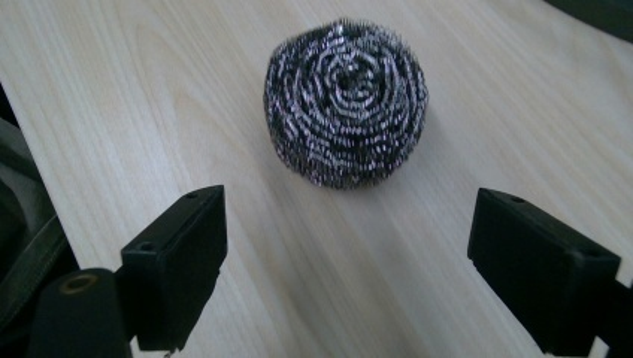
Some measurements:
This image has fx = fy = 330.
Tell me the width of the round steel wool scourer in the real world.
5.7 centimeters

